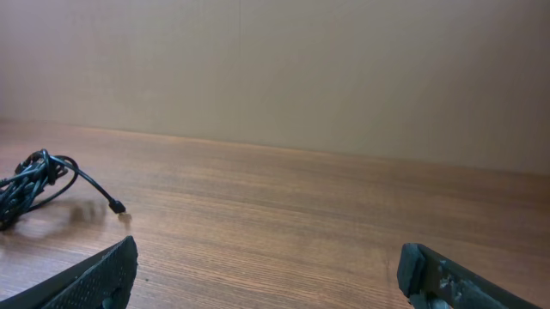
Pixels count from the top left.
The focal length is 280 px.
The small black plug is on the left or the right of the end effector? left
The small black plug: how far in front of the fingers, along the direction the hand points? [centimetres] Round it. 26 cm
